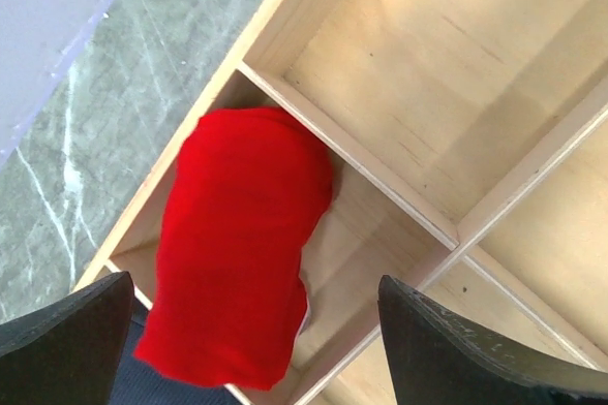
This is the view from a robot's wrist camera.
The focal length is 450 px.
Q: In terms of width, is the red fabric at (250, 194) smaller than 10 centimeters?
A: Yep
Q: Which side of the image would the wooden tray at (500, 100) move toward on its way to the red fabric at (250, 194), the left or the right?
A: left
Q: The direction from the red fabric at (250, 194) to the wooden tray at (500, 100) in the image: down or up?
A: up
